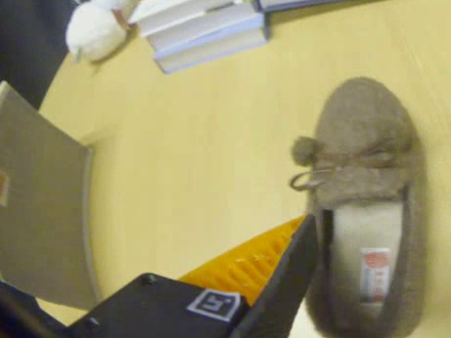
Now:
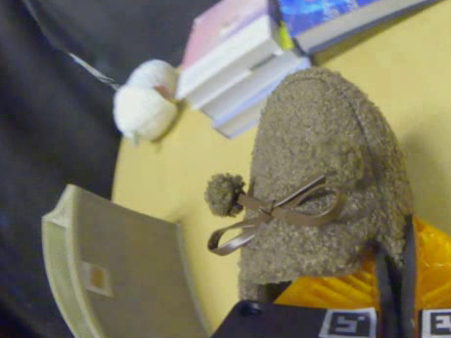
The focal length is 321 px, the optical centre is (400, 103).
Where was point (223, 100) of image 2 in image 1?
[171, 34]
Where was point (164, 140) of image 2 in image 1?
[105, 62]
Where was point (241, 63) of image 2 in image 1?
[198, 3]
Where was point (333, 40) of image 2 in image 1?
[292, 4]
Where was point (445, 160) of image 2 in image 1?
hidden
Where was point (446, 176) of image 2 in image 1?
hidden
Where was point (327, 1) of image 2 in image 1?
out of view
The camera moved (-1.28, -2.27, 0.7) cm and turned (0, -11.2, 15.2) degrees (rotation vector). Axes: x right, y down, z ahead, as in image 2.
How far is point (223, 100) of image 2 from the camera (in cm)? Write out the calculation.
Match in image 1: (171, 34)
Lens distortion: too large to triangulate
Estimated depth ≈ 39.7 cm
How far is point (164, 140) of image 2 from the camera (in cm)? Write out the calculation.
Match in image 1: (105, 62)
Lens distortion: too large to triangulate
Estimated depth ≈ 48.8 cm
